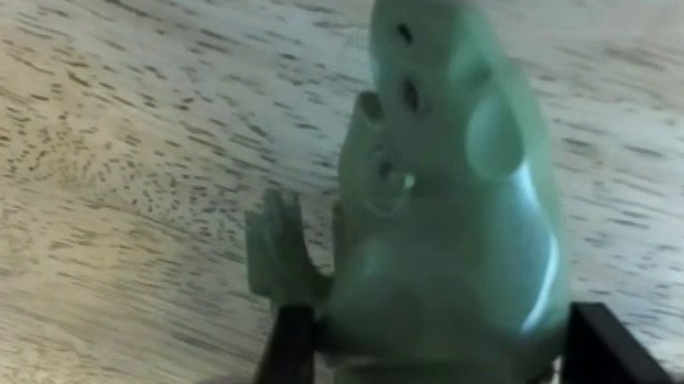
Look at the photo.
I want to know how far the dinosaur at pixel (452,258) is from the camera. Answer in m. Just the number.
0.142

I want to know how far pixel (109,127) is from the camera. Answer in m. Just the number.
0.204

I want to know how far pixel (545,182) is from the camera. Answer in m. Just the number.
0.142

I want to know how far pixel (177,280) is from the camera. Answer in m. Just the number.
0.215

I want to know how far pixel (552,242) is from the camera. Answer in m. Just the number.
0.141

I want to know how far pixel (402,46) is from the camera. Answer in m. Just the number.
0.144

